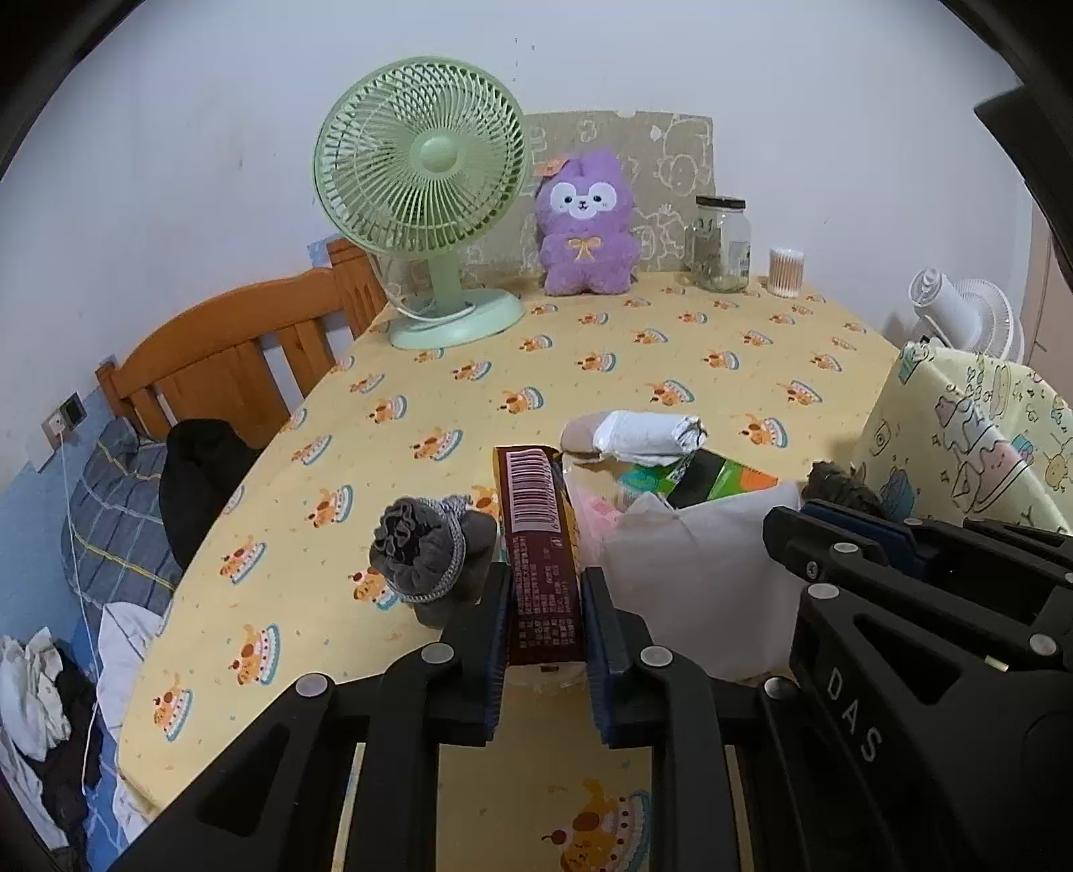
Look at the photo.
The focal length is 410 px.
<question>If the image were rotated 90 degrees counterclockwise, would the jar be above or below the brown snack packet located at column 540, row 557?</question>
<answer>above</answer>
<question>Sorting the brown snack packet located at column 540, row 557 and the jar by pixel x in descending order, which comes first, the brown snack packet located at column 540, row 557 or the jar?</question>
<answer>the jar</answer>
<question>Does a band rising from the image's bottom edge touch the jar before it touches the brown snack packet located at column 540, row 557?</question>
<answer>no</answer>
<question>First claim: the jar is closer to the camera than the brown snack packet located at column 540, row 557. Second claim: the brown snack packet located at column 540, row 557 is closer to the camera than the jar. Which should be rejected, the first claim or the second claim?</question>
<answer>the first claim</answer>
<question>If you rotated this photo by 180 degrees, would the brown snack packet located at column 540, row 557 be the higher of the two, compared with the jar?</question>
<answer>yes</answer>
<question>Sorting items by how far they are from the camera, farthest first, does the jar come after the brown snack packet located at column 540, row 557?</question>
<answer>no</answer>
